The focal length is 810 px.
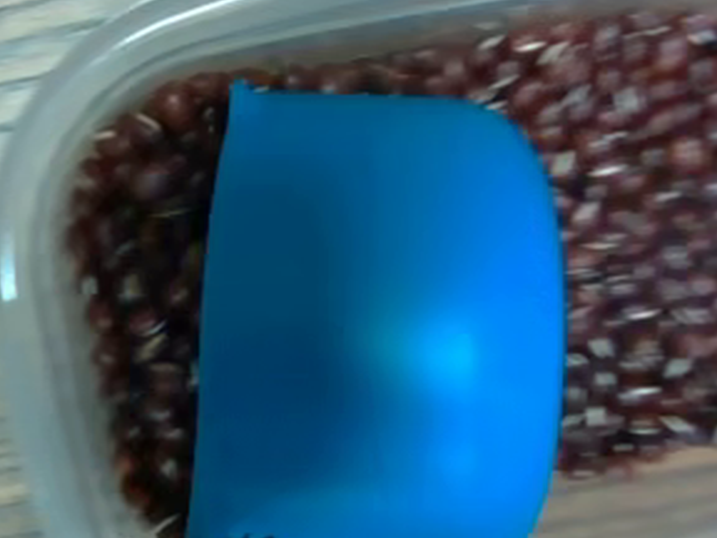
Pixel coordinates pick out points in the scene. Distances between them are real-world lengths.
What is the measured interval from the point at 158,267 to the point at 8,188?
0.046 meters

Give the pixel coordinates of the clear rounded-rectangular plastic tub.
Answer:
(31, 330)

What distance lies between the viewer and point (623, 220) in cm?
16.9

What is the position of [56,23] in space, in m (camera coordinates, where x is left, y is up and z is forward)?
(0.067, 0.055, 0.173)

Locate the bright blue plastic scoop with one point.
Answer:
[384,354]

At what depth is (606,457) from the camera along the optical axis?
176mm

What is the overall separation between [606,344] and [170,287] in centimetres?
8.8

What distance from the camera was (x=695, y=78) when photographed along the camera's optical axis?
16.4cm

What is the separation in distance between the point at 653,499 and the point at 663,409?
0.064 metres

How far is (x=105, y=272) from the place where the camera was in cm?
14.8

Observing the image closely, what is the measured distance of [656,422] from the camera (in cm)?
17.5

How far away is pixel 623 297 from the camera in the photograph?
172 mm

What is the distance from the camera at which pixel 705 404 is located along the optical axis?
0.175m

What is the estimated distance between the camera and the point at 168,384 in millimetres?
150

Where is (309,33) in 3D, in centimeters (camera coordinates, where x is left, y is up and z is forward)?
(1.1, 5.0, 17.4)
